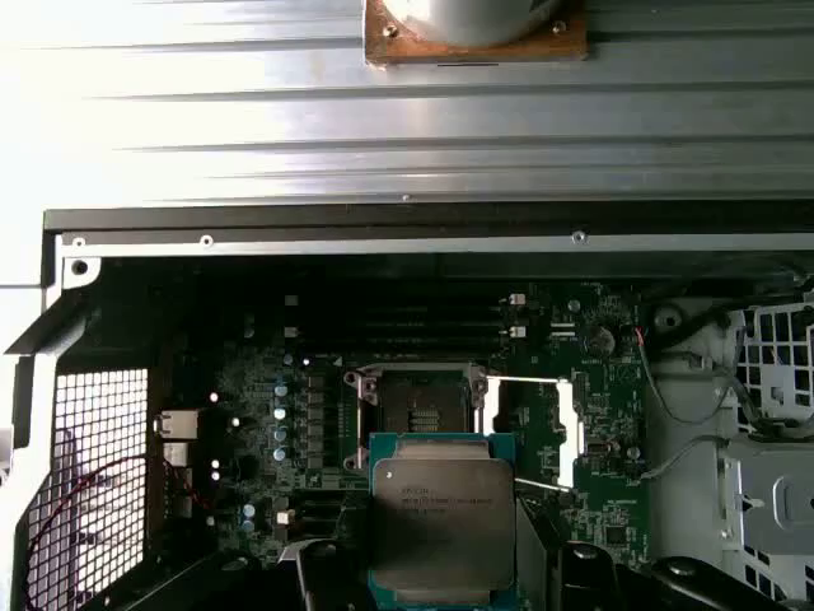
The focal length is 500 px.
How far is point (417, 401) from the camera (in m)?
0.33
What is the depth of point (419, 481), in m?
0.15
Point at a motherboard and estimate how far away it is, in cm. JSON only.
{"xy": [326, 368], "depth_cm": 33.0}
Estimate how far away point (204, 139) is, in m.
0.36
